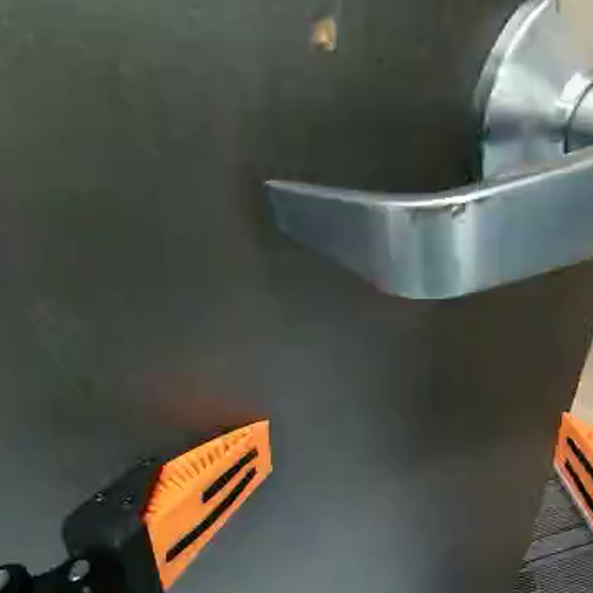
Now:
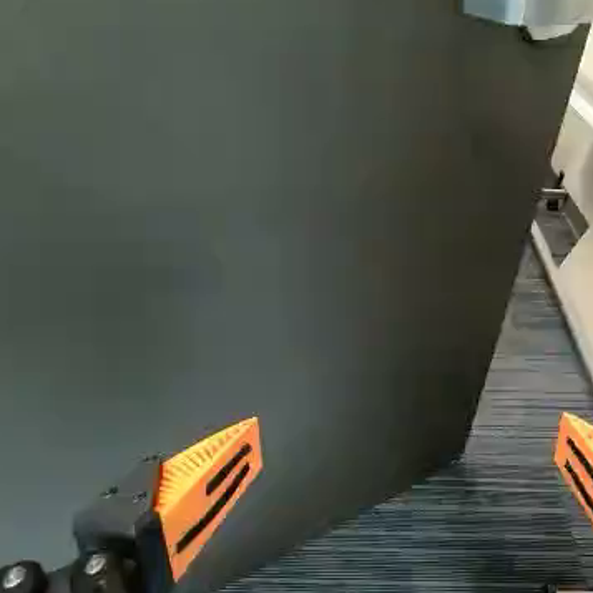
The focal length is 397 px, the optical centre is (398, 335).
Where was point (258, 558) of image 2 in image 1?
out of view
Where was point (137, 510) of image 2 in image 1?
on the gripper
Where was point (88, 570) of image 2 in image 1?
on the gripper
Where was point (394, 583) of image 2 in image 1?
out of view
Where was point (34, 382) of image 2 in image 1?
out of view
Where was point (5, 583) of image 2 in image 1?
on the gripper
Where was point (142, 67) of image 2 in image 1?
out of view
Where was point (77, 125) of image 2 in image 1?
out of view
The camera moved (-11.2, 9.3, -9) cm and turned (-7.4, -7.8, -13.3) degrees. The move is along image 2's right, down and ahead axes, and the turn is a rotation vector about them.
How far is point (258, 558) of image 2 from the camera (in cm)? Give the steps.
Match in image 1: out of view, so can't triangulate
Depth by eye ≈ 84.8 cm
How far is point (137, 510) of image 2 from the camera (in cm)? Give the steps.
Match in image 1: it moves with the camera, so can't triangulate
Depth by eye ≈ 10.9 cm
